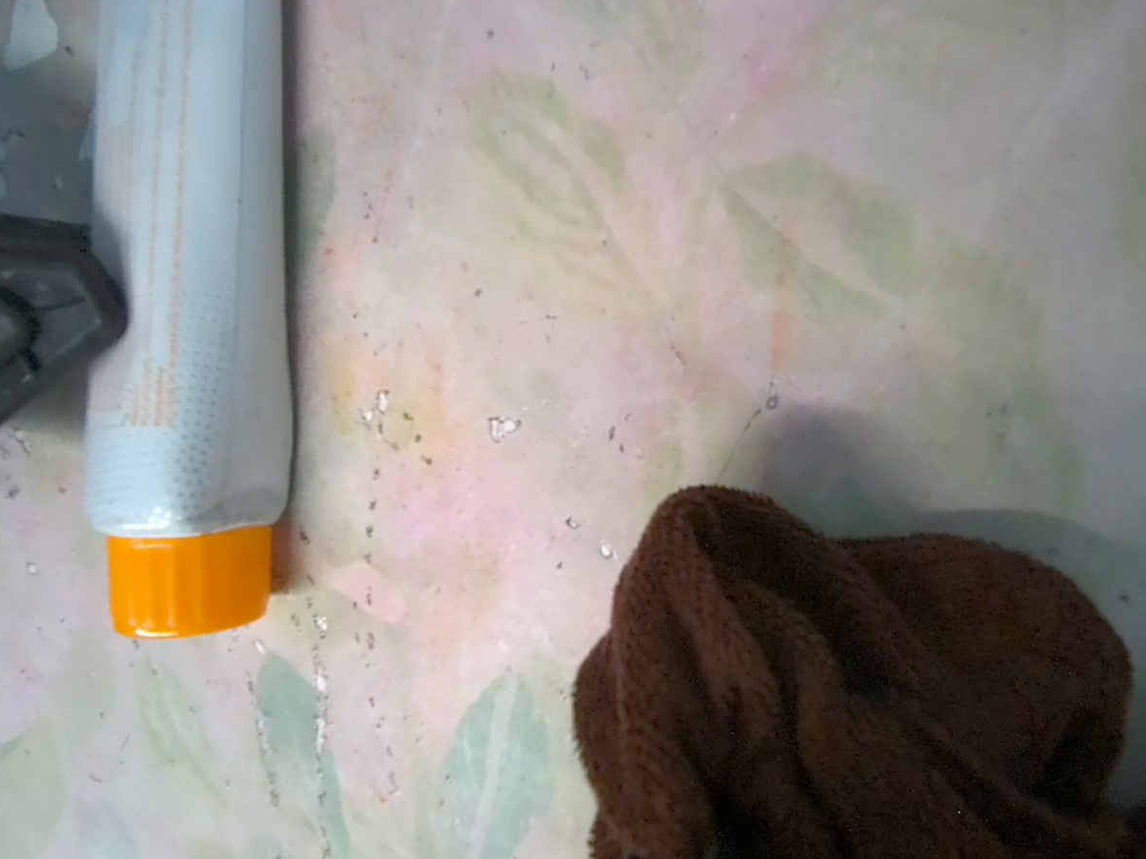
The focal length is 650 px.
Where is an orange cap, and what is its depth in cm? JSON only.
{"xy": [188, 582], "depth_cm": 13.8}
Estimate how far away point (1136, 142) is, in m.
0.097
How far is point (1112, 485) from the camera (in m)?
0.101
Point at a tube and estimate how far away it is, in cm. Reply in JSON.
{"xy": [188, 209], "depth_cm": 13.3}
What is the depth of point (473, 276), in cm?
13.3
